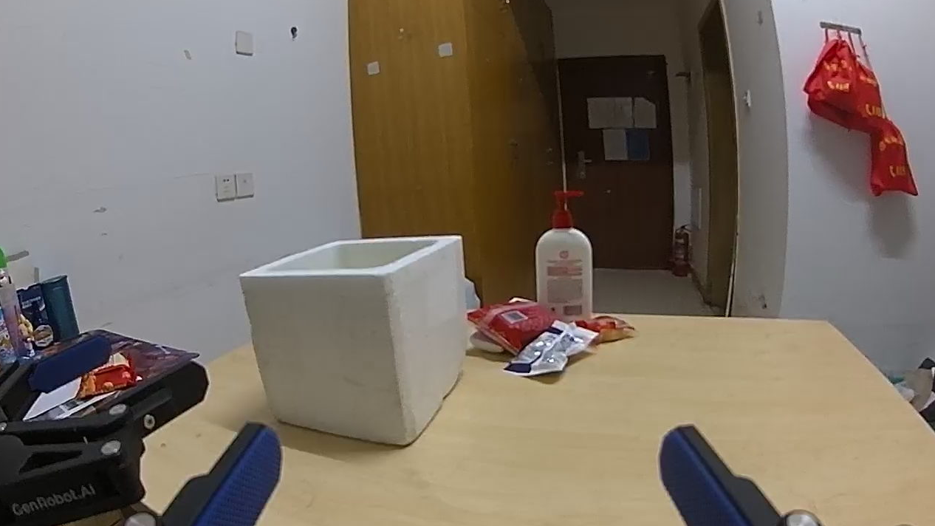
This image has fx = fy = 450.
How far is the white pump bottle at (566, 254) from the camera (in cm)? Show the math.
Actual span ≈ 8.3 cm
Edge pixels: (535, 254), (592, 254)
Apparent span = 592 - 535 = 57 px
Distance from the camera = focal length * actual span / apparent span = 450 * 8.3 / 57 = 65.5 cm
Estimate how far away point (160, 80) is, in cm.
101.5
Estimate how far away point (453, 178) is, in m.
1.913
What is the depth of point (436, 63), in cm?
179.1
